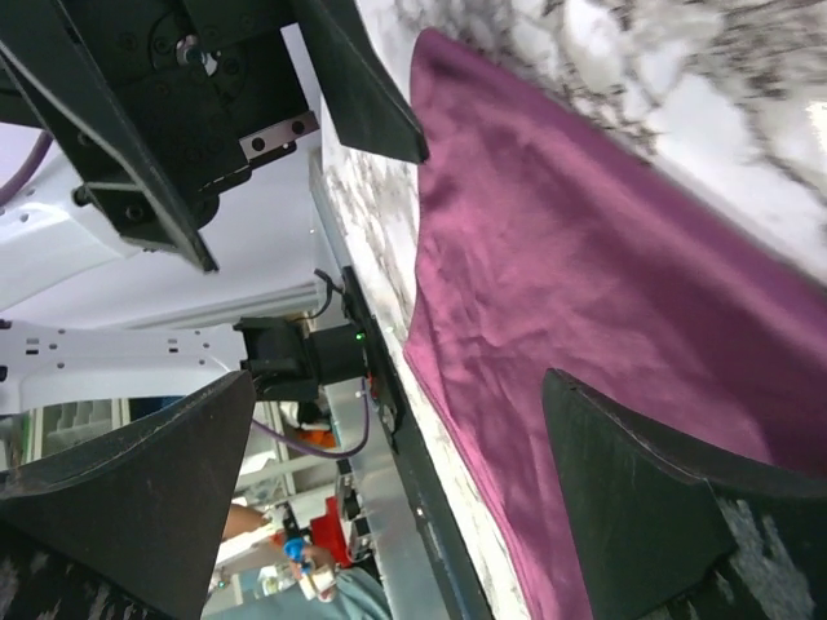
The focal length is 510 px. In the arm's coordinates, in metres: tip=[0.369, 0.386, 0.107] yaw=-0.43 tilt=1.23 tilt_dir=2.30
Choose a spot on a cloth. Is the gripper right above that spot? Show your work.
Cloth: pixel (564, 257)
Spot straight below the gripper: (629, 325)
Error right in the picture: about -0.039 m
Error up in the picture: about 0.012 m
Picture right, in the arm's axes = (cos(yaw), sin(yaw)) = (cos(-0.43), sin(-0.43)) = (0.909, -0.417)
Picture up, in the arm's axes = (-sin(yaw), cos(yaw)) = (0.417, 0.909)
Move = error right * picture right + error up * picture up = -0.039 * (0.909, -0.417) + 0.012 * (0.417, 0.909) = (-0.030, 0.027) m
Target = tip + move = (0.369, 0.386) + (-0.030, 0.027) = (0.339, 0.413) m
Length of the move = sqrt((-0.030)^2 + 0.027^2) = 0.040 m
Lined up (within 0.02 m)? 0.040 >= 0.02, so no
